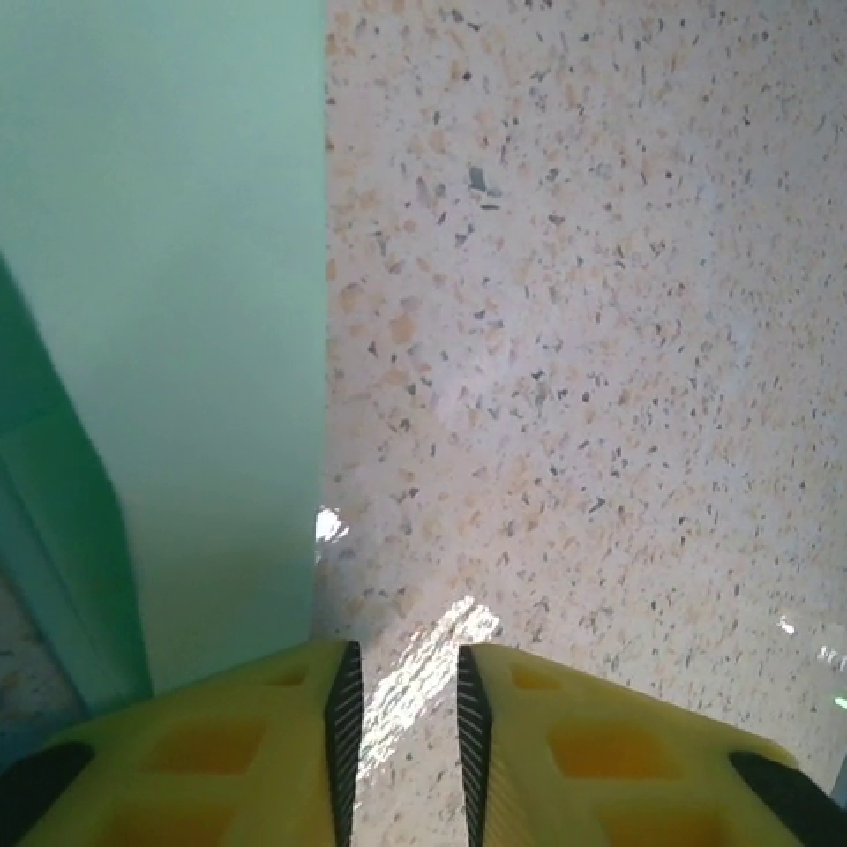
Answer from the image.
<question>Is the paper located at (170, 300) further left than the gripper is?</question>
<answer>Yes.</answer>
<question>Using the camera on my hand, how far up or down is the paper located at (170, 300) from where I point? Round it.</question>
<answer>Up by 2 inches.</answer>
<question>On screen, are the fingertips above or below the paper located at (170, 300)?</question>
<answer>Below.</answer>
